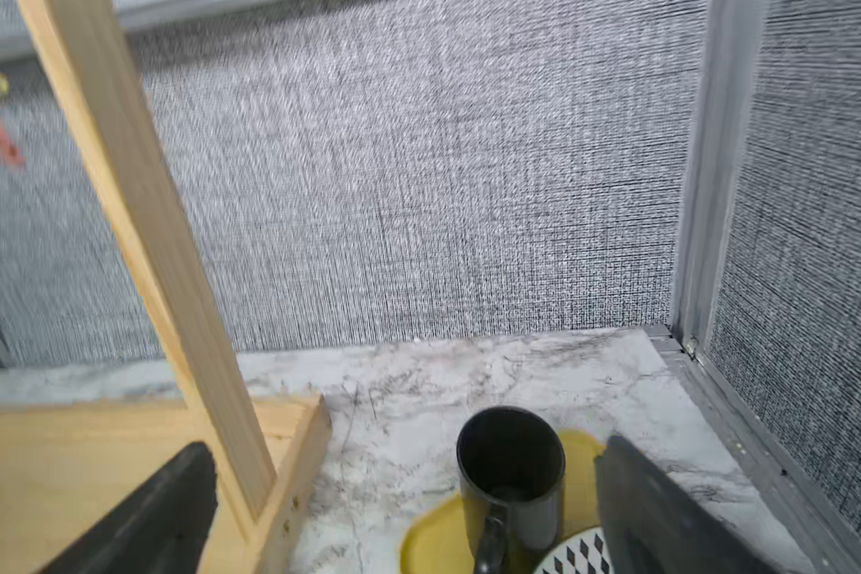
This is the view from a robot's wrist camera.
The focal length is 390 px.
Do you have the black cylindrical mug in sight?
Yep.
